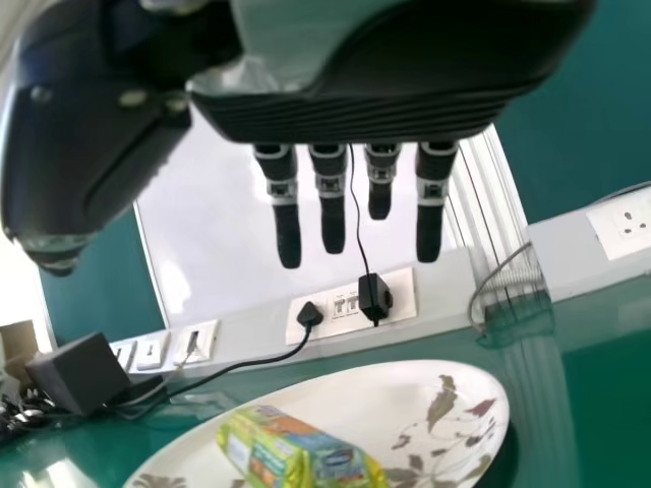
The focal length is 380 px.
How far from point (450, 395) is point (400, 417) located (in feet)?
0.14

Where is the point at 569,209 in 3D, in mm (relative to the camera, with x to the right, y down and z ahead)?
(319, -50, 499)

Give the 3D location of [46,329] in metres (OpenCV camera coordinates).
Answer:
(-1.043, 0.297, 1.061)

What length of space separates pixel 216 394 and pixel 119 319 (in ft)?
1.78

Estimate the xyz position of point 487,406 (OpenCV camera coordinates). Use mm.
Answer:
(90, 105, 226)

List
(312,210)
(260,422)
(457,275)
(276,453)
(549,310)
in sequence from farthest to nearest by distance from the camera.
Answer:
(312,210) > (457,275) > (549,310) > (260,422) > (276,453)

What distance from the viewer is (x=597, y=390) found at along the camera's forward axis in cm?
20.6

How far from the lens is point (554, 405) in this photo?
215mm

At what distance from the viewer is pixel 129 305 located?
2.802 feet

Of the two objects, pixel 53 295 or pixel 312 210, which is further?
pixel 53 295

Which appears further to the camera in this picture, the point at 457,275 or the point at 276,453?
the point at 457,275

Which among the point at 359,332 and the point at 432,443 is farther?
the point at 359,332

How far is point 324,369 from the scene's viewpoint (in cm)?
50.3

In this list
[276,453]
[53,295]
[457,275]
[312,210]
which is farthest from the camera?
[53,295]

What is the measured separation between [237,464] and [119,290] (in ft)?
2.72

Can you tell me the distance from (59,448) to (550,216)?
31.28 inches

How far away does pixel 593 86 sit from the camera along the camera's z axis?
0.46 meters

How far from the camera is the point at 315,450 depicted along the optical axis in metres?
0.16

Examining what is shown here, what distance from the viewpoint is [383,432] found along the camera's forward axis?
0.26 m

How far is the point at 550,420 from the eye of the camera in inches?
7.85

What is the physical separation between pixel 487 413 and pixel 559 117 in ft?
1.50

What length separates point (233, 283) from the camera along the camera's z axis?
2.363 ft
